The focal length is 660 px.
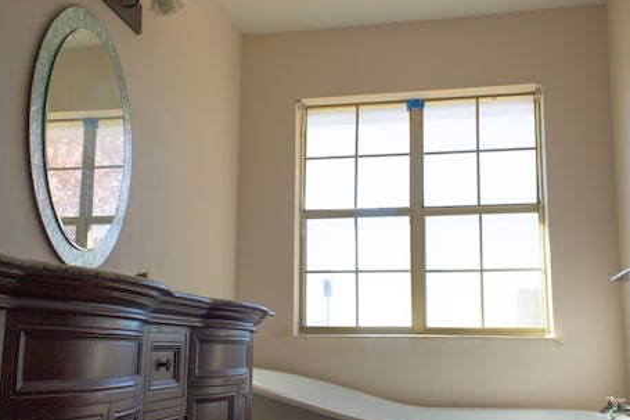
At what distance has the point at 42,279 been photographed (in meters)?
0.97

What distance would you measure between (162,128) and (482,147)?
1781 millimetres

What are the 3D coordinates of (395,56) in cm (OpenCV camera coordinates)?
(45, -86, 373)

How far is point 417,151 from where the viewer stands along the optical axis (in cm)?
370

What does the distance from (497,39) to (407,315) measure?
157 cm

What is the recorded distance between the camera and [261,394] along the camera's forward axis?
2.68 m

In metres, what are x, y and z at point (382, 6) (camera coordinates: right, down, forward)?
(0.36, -1.09, 3.58)

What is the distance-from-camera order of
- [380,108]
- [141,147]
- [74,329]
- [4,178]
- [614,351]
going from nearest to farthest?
[74,329] < [4,178] < [141,147] < [614,351] < [380,108]

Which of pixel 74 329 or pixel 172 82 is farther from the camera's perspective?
pixel 172 82

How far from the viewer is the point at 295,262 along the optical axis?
3.64m

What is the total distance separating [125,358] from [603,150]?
2.89 m

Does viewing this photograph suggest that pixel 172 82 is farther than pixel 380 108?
No

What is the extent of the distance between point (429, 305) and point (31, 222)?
2215 millimetres

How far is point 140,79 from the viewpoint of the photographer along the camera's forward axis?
2601mm

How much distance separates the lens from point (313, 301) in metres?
3.65

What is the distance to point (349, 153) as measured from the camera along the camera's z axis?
3.80 meters

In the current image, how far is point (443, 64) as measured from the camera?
3.66 m

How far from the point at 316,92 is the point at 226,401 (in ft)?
7.53

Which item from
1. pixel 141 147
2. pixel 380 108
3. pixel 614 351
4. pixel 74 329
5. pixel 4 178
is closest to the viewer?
pixel 74 329

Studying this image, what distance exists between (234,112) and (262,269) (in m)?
0.90

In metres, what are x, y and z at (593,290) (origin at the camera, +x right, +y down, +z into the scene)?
(1.39, 0.40, 3.28)

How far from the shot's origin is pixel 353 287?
362 centimetres

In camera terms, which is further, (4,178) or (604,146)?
(604,146)
